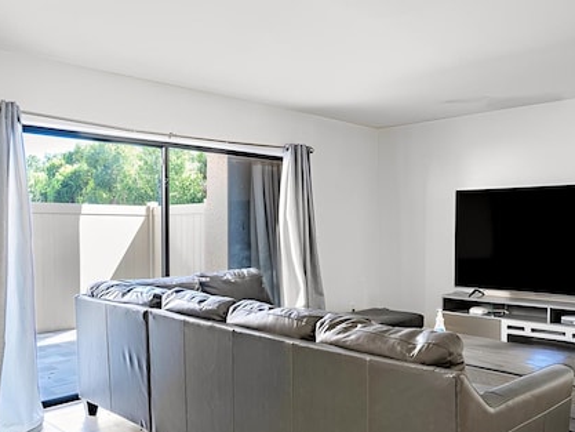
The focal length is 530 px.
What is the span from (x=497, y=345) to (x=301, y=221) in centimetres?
220

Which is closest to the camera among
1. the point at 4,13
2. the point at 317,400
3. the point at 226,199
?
the point at 317,400

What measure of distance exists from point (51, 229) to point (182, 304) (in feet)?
5.27

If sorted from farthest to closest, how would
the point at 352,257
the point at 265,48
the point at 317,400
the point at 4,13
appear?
the point at 352,257 → the point at 265,48 → the point at 4,13 → the point at 317,400

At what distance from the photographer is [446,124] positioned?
5.74 meters

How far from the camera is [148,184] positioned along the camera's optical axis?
4.34m

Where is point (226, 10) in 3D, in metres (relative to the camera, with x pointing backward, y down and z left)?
(-2.82, -1.07, 0.32)

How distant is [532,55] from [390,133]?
2613 mm

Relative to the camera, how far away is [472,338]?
3844 mm

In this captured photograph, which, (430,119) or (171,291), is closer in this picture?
(171,291)

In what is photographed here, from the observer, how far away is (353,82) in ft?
13.9

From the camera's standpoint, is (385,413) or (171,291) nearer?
(385,413)

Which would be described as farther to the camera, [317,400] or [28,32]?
[28,32]

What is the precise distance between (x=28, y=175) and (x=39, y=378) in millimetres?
1410

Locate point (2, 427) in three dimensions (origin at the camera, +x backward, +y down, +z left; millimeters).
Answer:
(-3158, 1279, 1730)

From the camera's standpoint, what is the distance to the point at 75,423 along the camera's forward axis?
3.43m

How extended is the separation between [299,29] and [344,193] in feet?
9.74

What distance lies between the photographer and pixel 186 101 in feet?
14.4

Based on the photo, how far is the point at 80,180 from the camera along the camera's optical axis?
3970mm

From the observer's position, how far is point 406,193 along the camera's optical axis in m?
6.04

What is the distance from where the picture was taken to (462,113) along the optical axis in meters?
5.47

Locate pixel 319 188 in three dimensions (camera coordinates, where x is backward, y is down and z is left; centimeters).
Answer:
(-561, -29, -33)

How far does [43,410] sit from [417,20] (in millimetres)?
3410
